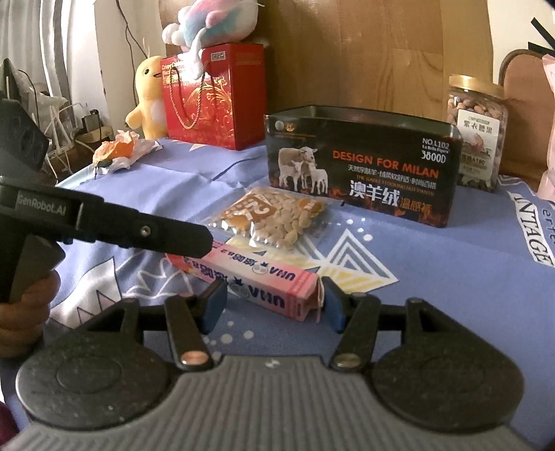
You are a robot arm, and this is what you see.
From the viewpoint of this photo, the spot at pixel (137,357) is 5.2cm away.
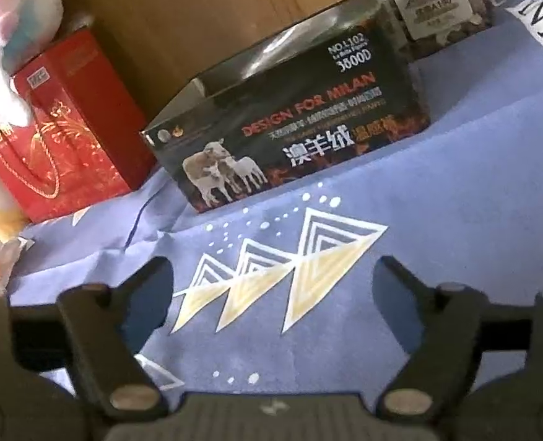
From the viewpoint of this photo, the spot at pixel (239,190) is 35.3cm away.
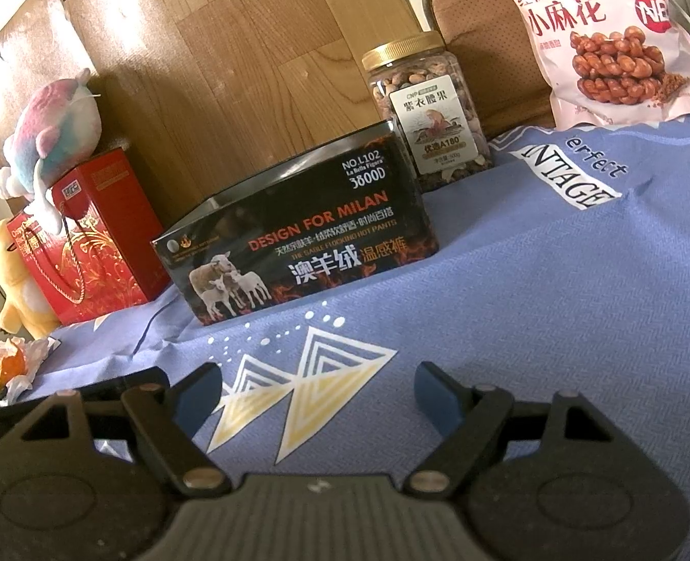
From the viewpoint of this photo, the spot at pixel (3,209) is 50.4cm away.
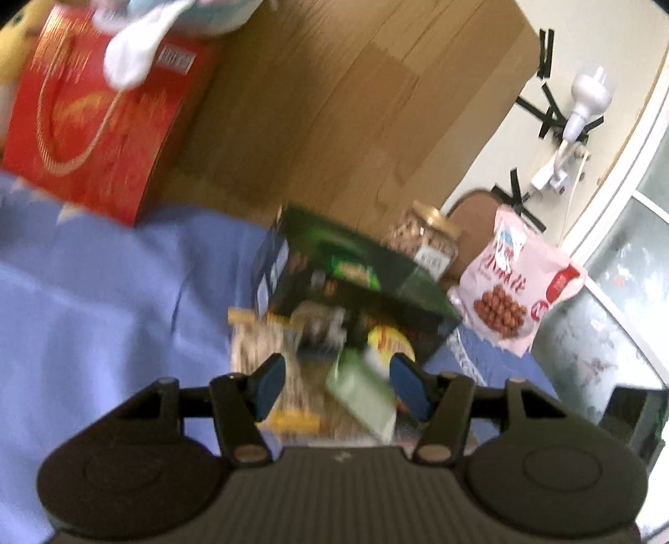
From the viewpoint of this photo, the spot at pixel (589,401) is 50.6cm away.
